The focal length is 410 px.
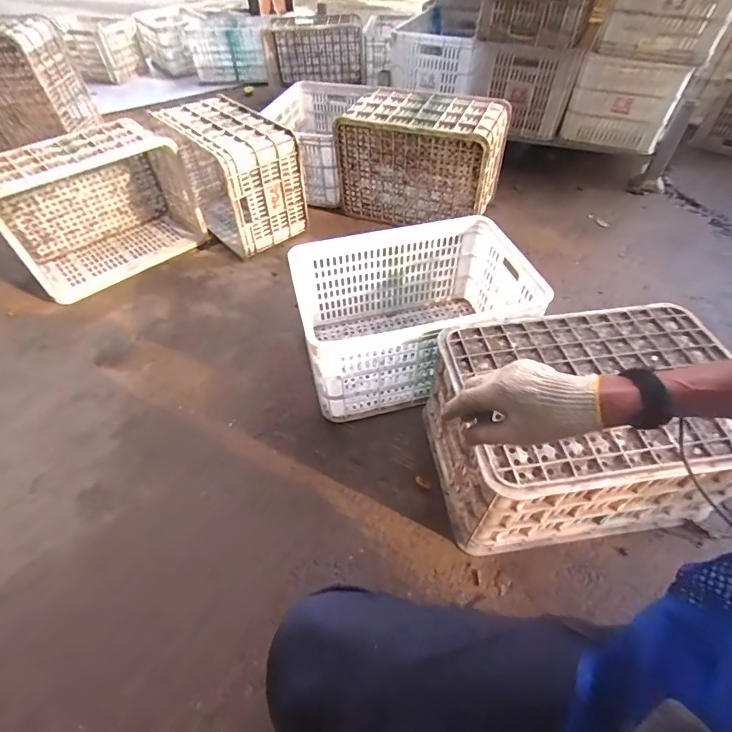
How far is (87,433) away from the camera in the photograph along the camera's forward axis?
3.018ft

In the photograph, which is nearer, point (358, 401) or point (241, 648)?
point (241, 648)

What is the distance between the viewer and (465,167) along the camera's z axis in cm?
120.5

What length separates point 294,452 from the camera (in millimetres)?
911

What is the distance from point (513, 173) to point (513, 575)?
1.432 meters

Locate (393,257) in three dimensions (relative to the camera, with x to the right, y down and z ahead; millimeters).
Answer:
(71, -277, 1042)

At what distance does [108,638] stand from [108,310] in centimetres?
85.4

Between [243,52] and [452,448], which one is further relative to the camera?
[243,52]

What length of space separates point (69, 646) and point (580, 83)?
1.973 meters

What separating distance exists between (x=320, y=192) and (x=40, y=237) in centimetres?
91.7

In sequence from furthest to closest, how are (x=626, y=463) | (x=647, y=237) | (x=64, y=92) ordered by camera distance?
(x=64, y=92) → (x=647, y=237) → (x=626, y=463)

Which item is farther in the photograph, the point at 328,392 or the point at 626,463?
the point at 328,392

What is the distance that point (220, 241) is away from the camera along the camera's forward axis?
56.18 inches

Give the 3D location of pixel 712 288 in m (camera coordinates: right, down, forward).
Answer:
(1.003, -0.225, 1.179)

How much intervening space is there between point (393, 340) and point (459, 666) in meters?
0.570

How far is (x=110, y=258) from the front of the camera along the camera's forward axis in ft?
4.403

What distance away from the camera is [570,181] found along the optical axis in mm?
1538

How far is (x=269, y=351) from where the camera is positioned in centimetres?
107.1

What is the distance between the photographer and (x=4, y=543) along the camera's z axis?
79.1 centimetres

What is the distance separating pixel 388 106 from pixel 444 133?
0.261 metres

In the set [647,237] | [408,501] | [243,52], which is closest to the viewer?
[408,501]

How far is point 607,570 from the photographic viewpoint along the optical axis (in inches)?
29.52

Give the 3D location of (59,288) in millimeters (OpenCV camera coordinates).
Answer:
(-921, -232, 1224)
